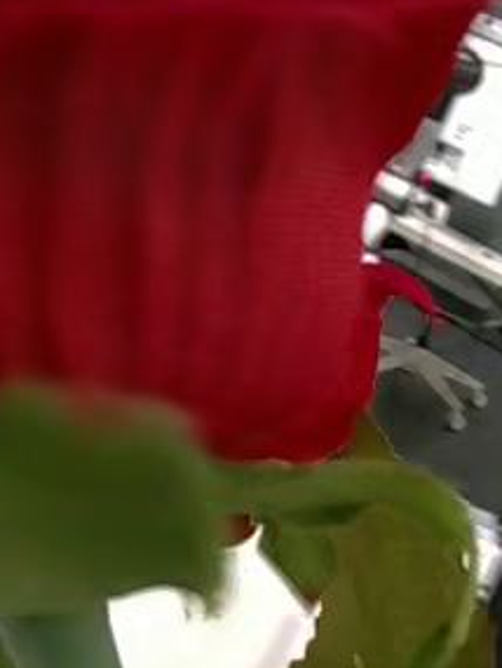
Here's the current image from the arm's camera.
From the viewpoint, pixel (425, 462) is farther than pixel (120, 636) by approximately 2.46 metres.
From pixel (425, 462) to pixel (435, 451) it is 0.12 metres.
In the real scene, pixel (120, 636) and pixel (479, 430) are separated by 3.05 metres, point to point.
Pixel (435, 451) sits 3.23 metres from the camera.
